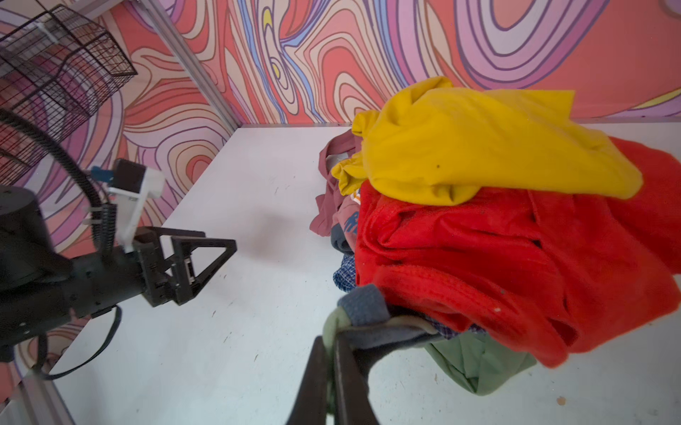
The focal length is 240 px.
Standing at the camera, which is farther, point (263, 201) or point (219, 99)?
point (219, 99)

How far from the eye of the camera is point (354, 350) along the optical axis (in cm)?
9.1

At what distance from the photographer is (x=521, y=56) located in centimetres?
38.0

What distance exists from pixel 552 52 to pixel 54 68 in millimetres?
885

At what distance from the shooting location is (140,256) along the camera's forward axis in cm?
24.3

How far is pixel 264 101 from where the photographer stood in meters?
0.70

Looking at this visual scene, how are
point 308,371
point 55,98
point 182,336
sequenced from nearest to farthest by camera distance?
1. point 308,371
2. point 182,336
3. point 55,98

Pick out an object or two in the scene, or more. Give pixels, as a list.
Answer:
- olive-green cloth [475, 364]
- red garment [516, 258]

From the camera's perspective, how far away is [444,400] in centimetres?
25.7

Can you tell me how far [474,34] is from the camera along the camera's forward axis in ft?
1.27

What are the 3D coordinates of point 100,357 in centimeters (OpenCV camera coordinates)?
(-43.8, 26.6, 46.1)

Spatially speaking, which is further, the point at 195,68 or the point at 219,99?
the point at 219,99

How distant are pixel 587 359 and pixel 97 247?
0.50m

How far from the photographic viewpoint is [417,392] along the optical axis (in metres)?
0.27

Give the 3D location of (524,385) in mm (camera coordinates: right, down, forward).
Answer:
(201, 166, 242)

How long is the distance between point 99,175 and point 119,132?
1.522ft

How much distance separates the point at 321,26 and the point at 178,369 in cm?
64.0

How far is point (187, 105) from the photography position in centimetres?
70.3
